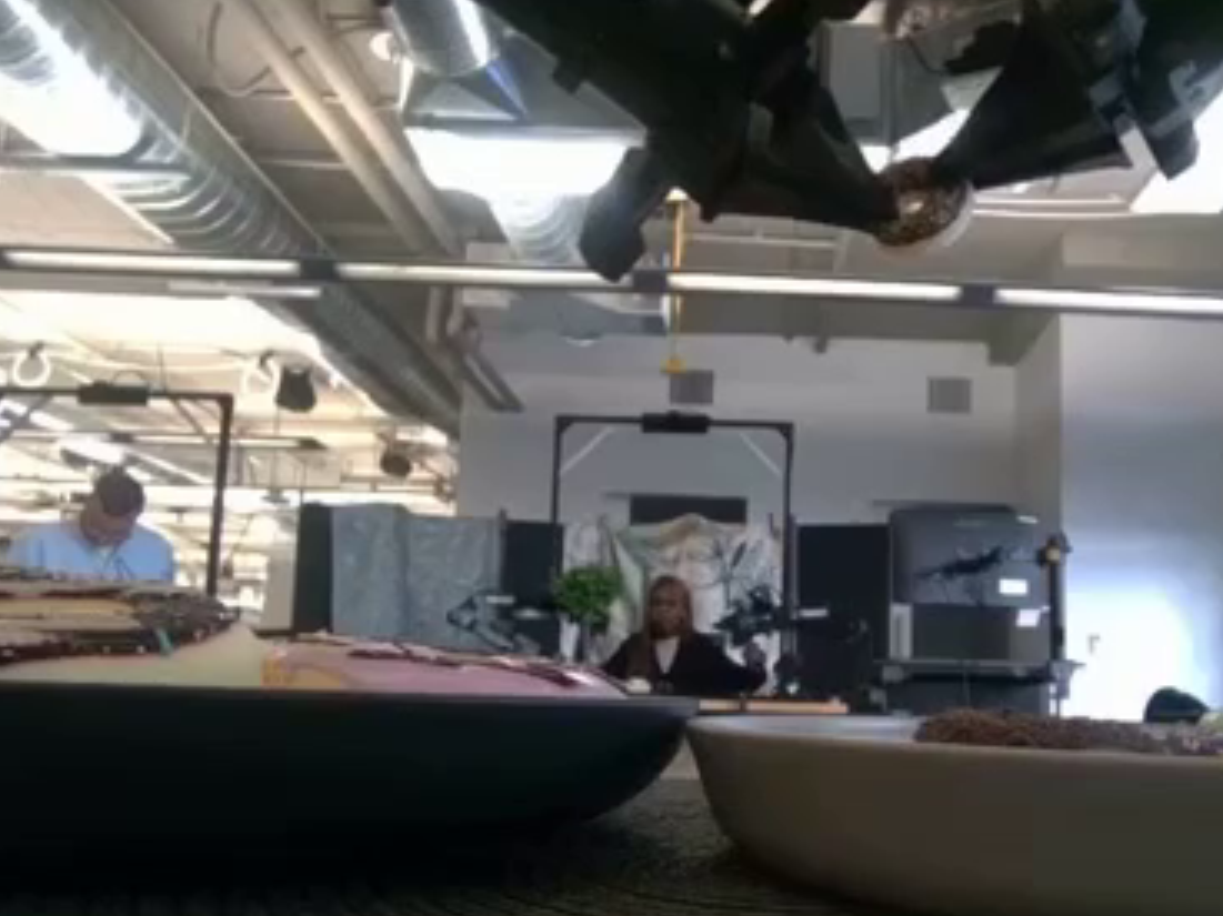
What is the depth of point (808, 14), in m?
0.37
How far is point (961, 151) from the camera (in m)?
0.45
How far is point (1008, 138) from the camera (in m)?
0.43
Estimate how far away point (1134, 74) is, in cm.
39.7
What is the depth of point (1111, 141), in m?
0.44
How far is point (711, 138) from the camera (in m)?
0.43
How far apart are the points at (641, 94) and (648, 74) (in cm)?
0.9
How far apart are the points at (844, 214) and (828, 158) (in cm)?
3.5
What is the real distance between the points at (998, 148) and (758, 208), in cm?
9.9
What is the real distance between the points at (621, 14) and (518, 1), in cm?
3.6
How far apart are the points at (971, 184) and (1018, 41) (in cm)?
6.1
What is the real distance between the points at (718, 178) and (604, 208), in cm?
4.9
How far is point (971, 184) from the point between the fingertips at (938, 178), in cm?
1.4
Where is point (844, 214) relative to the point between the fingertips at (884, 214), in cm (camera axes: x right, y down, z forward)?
-1.8, 0.4, -1.2
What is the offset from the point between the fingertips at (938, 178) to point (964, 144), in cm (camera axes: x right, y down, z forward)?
0.8, -0.6, -2.1
